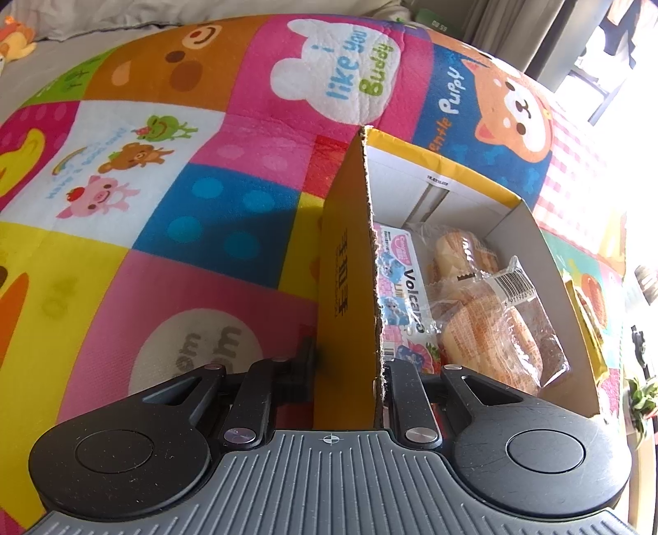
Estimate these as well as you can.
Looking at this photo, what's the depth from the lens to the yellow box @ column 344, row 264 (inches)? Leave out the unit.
5.6
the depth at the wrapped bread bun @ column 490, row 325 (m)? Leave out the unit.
0.147
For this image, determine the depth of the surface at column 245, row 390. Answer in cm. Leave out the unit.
7.6
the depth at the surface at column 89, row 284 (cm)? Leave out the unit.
14.5
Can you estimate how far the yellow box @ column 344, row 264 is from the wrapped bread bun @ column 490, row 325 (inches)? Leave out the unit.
3.4
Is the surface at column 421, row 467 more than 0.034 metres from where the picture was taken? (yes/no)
Yes
